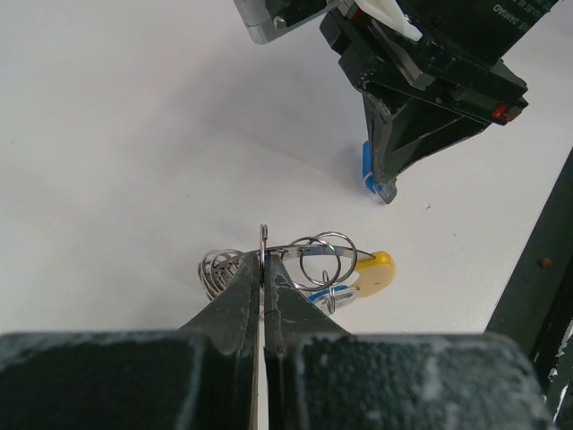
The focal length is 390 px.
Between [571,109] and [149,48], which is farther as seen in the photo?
[149,48]

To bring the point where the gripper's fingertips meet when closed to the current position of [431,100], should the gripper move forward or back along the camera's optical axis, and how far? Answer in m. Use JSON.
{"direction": "forward", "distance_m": 0.043}

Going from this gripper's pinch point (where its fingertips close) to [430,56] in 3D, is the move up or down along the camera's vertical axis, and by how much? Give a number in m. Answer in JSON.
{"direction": "up", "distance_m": 0.082}

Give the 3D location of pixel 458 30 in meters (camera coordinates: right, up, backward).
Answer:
(0.074, 0.079, -0.168)

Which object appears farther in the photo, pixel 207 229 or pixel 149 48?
pixel 149 48

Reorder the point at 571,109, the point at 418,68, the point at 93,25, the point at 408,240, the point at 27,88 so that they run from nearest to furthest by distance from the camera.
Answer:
the point at 418,68 → the point at 408,240 → the point at 571,109 → the point at 27,88 → the point at 93,25

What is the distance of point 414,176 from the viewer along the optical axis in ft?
0.998

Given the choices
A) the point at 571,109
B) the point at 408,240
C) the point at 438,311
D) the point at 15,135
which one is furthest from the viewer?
the point at 15,135

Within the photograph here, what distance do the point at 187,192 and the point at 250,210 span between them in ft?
0.181

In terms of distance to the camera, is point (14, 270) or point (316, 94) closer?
point (14, 270)

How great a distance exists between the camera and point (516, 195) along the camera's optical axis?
29.3 cm

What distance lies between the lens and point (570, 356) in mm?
240

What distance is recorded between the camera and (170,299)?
0.890ft

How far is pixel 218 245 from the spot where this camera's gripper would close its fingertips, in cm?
14.5

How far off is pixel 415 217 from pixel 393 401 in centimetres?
27.3

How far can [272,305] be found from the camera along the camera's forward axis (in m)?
0.094

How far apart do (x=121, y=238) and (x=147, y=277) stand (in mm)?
41

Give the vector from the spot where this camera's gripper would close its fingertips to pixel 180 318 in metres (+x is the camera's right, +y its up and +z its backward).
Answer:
(-0.065, -0.053, -0.116)

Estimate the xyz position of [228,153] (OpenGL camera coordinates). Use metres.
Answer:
(-0.049, 0.051, -0.323)

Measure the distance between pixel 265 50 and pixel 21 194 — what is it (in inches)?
10.10

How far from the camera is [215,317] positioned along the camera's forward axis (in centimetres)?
8.5

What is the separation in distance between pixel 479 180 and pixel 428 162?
3.9 cm

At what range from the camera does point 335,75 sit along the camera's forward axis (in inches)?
13.97

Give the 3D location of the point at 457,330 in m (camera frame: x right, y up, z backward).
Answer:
(0.110, -0.074, -0.253)

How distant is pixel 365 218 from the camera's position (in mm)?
291

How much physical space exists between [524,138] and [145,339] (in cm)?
35.4

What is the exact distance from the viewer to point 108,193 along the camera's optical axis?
314mm
